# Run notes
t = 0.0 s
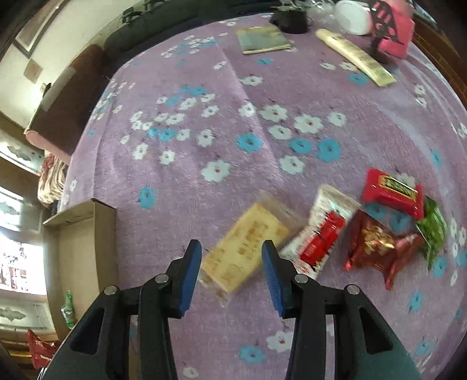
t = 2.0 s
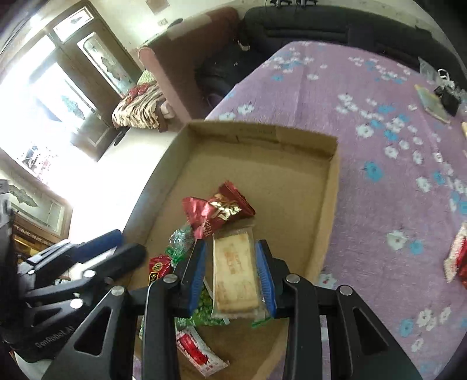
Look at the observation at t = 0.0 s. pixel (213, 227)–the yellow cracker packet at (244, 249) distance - 3.4cm.
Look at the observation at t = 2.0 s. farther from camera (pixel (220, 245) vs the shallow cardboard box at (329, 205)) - Pixel (220, 245).
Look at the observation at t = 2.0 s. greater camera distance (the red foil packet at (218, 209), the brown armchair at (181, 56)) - The brown armchair.
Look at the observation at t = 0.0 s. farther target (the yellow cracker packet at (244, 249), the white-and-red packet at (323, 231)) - The yellow cracker packet.
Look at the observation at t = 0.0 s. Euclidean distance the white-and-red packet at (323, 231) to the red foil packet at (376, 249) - 4.2cm.
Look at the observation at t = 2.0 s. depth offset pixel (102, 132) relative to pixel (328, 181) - 191.2cm.
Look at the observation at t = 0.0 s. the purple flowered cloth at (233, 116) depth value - 17.4cm.
